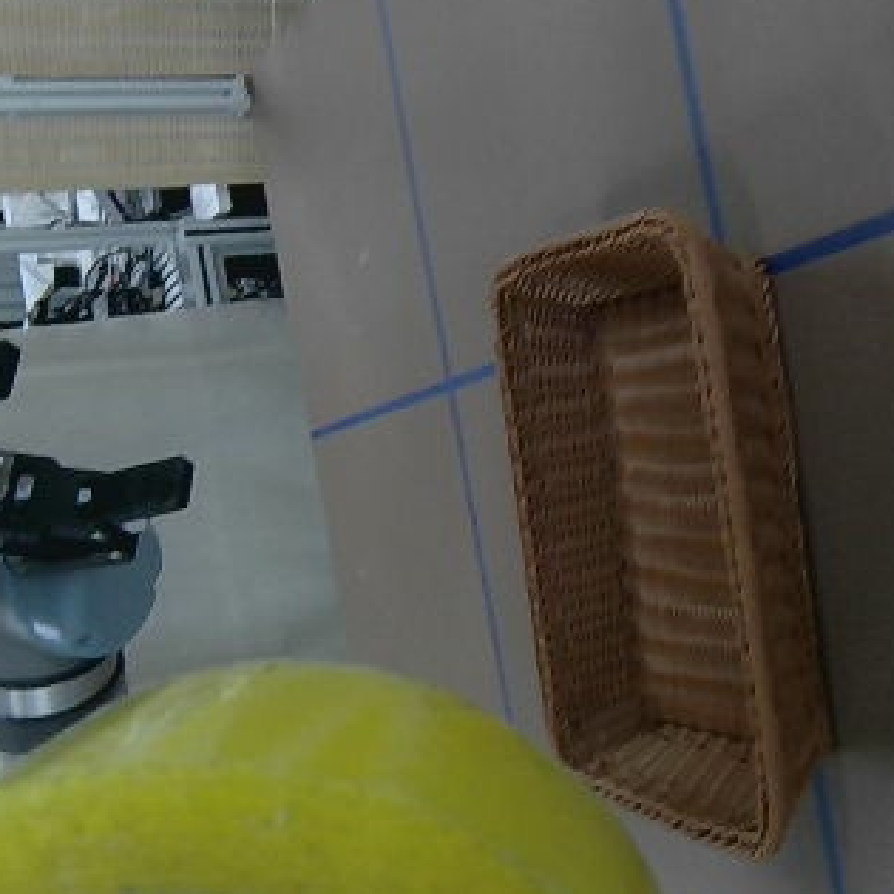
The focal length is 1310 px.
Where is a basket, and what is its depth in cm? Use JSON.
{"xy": [654, 537], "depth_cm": 83.6}
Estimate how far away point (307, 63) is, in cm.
128.5
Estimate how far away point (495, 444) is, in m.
1.044
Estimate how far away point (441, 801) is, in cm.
13.2
